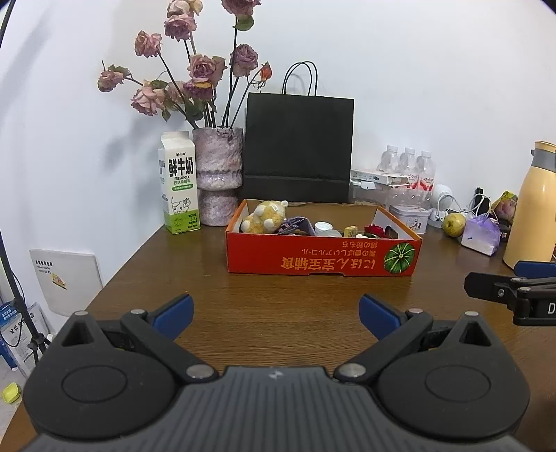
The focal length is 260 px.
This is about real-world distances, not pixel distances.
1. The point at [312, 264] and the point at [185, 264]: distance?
222 mm.
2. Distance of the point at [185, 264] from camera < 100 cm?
Yep.
